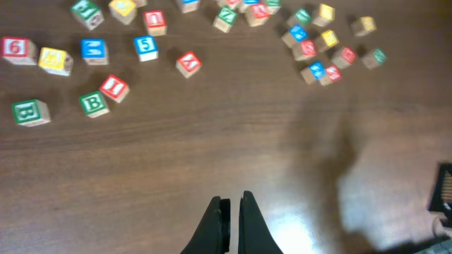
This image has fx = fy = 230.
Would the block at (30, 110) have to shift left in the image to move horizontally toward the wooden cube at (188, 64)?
no
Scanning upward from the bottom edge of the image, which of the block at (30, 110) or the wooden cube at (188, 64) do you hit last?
the wooden cube
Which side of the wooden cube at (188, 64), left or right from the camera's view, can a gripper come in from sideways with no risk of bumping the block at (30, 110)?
right
